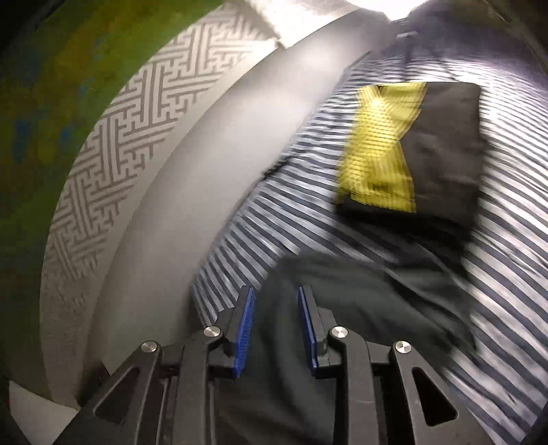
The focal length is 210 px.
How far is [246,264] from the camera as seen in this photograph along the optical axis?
0.38 meters

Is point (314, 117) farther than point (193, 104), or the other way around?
point (314, 117)

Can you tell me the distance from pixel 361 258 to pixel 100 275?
0.47 m

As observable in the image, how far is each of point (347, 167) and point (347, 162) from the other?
11mm

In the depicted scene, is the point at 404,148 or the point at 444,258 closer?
the point at 444,258

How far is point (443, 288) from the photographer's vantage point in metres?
0.17

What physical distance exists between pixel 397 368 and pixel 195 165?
17.34 inches

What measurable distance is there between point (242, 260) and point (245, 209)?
0.402 feet

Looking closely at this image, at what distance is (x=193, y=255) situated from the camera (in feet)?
1.57

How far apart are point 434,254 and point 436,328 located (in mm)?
85

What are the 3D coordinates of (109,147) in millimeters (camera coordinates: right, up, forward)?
(-272, 147, 249)

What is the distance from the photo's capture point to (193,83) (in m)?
0.27

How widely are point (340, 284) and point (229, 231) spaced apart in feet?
0.96

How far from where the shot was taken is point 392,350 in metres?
0.06

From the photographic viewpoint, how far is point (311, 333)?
0.260 ft

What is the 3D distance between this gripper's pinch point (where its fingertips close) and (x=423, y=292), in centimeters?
17.1

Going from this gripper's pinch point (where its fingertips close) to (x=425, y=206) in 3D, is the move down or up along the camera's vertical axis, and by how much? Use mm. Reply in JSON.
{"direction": "up", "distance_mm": 68}

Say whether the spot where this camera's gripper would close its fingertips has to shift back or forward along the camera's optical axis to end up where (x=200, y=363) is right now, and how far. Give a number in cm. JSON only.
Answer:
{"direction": "back", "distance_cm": 6.9}

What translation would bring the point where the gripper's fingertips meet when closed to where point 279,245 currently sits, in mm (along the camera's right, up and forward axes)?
(8, 21, 223)

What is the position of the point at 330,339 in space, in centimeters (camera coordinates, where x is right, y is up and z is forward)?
(2.3, -4.1, 7.5)

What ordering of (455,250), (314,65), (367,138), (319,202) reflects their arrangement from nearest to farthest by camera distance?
(455,250) < (367,138) < (319,202) < (314,65)

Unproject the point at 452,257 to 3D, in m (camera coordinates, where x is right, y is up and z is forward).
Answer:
(0.199, -0.025, 0.171)

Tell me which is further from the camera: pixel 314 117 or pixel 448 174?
pixel 314 117

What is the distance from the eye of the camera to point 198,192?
1.393 feet

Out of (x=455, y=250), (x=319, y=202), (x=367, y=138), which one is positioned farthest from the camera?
(x=319, y=202)

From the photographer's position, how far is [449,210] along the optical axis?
159 millimetres

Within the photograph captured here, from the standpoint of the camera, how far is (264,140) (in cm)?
44.7
